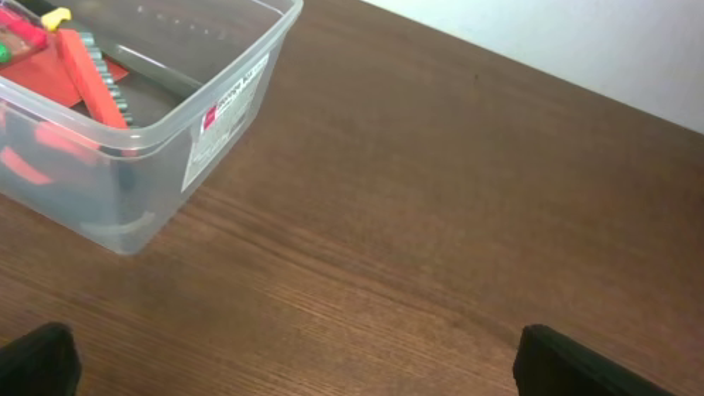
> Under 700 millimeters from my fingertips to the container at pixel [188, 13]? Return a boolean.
true
